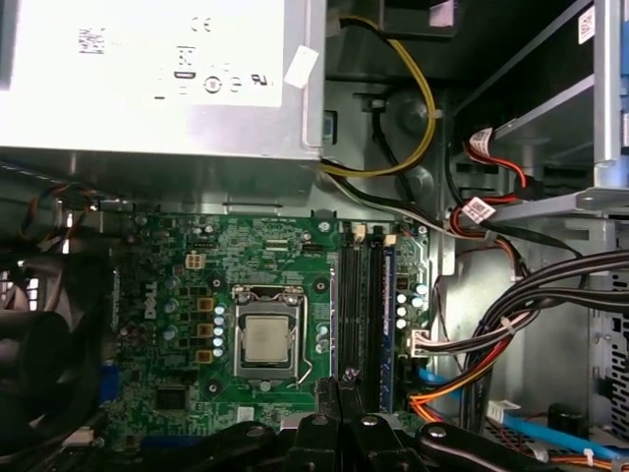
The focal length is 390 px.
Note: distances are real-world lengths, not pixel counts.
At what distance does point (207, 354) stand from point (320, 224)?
121 millimetres

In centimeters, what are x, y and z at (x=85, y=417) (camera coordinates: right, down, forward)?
(-12.4, 9.6, 20.9)

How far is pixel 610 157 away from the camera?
0.147 meters

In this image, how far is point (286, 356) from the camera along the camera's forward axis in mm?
276

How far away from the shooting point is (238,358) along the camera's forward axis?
0.274 metres

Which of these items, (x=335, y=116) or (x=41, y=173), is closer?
(x=41, y=173)

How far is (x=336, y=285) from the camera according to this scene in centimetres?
28.5

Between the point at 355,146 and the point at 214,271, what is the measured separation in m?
0.142

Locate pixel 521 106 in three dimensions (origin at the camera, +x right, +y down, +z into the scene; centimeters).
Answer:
(11.2, -7.3, 20.8)

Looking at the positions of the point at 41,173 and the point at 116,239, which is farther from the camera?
the point at 116,239

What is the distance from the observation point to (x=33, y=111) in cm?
13.9

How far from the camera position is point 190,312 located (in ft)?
0.916

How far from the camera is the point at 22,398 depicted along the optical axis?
0.541ft

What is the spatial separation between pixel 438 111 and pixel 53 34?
187 mm

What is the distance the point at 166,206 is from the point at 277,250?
89 millimetres

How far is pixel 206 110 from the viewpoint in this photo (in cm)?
14.3

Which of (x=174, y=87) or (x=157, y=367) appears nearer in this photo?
(x=174, y=87)
